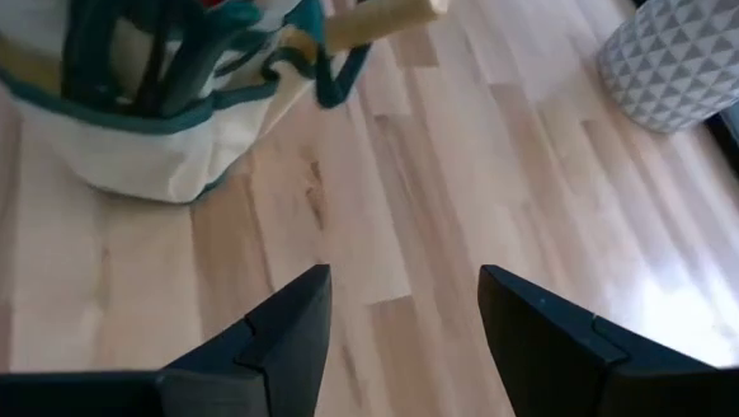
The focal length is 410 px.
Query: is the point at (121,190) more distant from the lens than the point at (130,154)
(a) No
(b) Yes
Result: b
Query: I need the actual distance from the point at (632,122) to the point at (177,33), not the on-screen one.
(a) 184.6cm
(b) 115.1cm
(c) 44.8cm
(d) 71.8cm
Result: c
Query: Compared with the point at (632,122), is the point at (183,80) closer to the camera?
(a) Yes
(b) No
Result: a
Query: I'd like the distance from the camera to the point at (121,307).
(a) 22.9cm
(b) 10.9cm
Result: a
